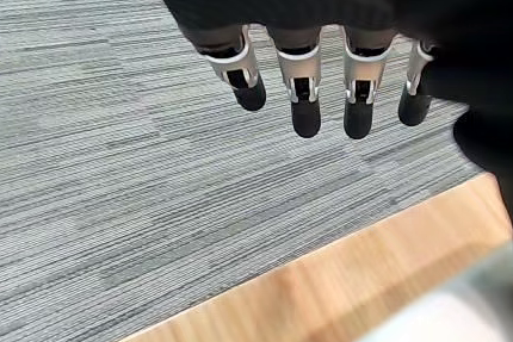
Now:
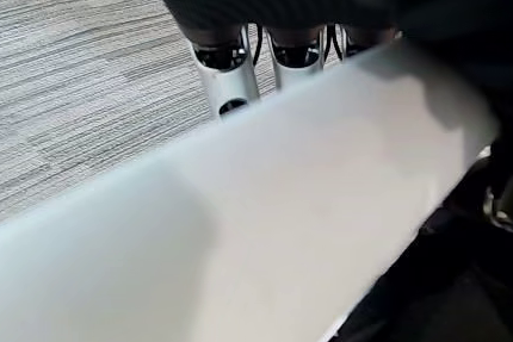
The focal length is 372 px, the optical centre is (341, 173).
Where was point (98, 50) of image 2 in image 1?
hidden
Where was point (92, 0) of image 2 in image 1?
out of view
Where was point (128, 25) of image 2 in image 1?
hidden
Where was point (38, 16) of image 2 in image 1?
hidden
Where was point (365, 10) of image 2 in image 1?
on the gripper
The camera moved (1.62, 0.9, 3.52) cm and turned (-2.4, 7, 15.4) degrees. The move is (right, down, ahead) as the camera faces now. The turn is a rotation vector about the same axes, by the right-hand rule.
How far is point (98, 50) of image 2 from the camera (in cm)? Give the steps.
In image 1: hidden, so can't triangulate
Estimated depth ≈ 62.1 cm
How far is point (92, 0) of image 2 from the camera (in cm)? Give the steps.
In image 1: out of view, so can't triangulate
Estimated depth ≈ 67.3 cm
